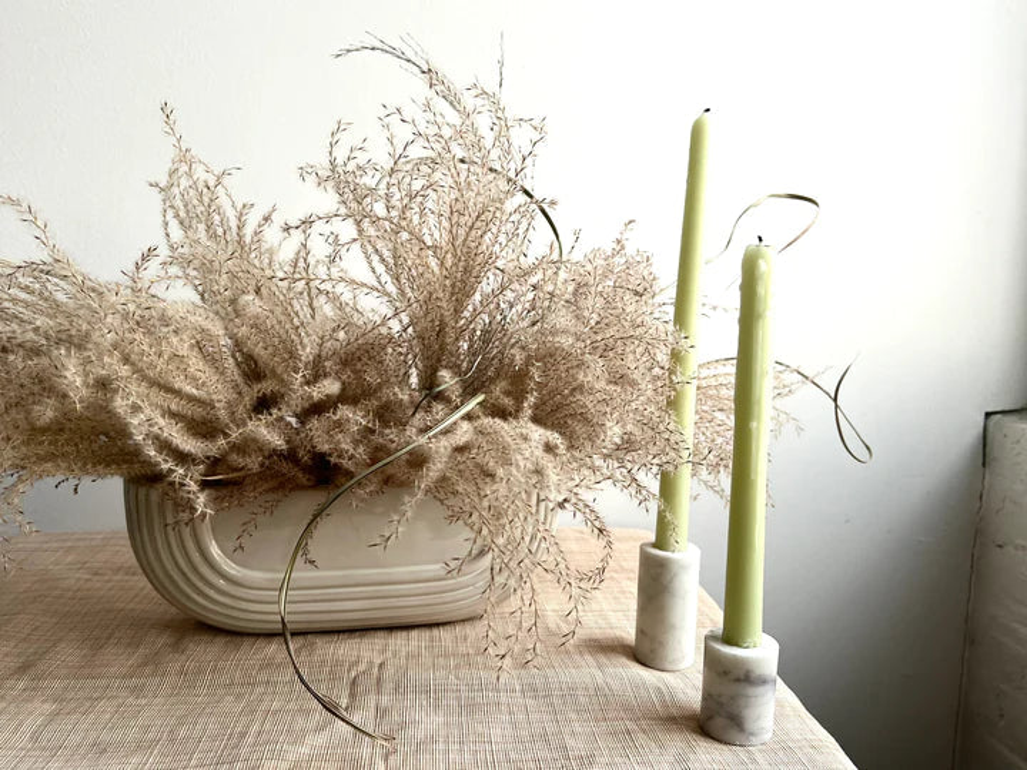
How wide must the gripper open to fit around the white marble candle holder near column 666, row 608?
around 0.038 m
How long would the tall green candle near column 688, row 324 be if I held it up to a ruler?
around 0.283 m
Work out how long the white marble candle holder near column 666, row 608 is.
around 0.078 m
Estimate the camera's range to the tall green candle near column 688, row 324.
around 0.862 m
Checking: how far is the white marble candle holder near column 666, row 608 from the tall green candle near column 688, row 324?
around 0.186 m
